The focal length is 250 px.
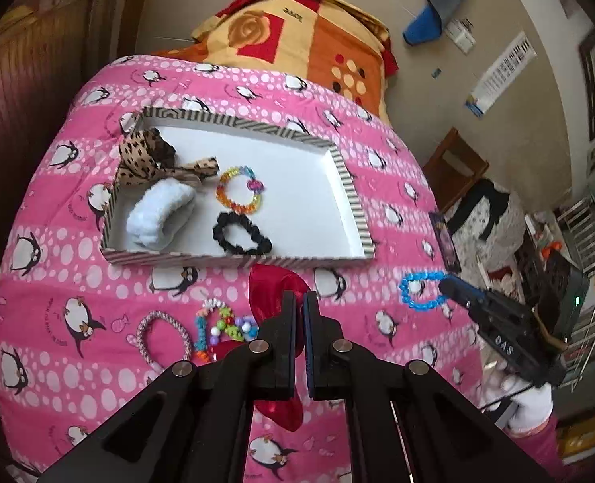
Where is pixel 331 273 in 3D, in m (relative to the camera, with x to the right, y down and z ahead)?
(0.045, 0.043, 0.325)

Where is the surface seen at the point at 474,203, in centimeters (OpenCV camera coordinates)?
(108.2, -22.9, 120.5)

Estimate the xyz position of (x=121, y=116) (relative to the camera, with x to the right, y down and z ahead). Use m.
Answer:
(-0.264, -0.187, 0.262)

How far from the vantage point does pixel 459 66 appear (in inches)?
24.65

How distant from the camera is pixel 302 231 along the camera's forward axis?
0.334 m

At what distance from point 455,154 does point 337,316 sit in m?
1.070

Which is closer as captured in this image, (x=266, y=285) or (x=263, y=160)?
(x=266, y=285)

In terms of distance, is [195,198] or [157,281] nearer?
[157,281]

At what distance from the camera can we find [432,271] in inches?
17.64

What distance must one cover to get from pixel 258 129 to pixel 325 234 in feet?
0.647

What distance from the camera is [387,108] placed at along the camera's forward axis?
0.829 meters

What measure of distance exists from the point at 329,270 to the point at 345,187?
14.5 centimetres

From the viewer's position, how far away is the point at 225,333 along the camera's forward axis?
8.87 inches

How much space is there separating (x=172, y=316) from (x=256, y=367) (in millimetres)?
178

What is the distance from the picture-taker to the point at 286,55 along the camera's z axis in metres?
0.444

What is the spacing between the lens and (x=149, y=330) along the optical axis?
0.194m

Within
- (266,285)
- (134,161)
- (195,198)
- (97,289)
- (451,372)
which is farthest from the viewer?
(451,372)

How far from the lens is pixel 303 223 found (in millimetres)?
340

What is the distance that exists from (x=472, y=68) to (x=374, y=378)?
3.839 ft

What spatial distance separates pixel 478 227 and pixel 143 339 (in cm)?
161.8

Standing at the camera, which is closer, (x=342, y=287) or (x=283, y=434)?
(x=283, y=434)

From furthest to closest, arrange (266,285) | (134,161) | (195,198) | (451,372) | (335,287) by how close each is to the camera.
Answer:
(451,372), (335,287), (195,198), (134,161), (266,285)

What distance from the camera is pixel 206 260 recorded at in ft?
0.751
